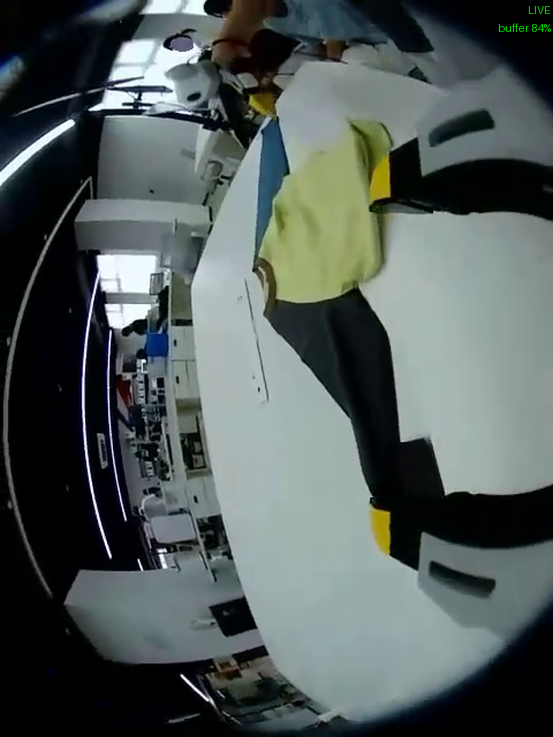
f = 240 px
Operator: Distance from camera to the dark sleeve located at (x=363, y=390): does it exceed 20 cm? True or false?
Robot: true
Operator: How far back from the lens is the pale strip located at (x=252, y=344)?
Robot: 53.5 cm
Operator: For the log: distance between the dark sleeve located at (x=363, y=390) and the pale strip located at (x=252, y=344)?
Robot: 31.7 cm
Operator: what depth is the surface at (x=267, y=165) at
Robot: 46.2 cm
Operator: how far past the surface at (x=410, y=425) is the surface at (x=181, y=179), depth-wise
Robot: 361.9 cm
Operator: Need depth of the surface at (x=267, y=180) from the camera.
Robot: 46.3 cm
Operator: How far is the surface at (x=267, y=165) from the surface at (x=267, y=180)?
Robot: 5.5 cm
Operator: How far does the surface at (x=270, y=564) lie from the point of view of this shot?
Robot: 47.8 cm
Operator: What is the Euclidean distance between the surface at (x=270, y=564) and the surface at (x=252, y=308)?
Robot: 67.2 cm
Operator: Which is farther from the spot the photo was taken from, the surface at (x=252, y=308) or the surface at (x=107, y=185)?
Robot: the surface at (x=107, y=185)
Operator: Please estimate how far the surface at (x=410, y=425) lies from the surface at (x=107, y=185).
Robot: 605.9 cm
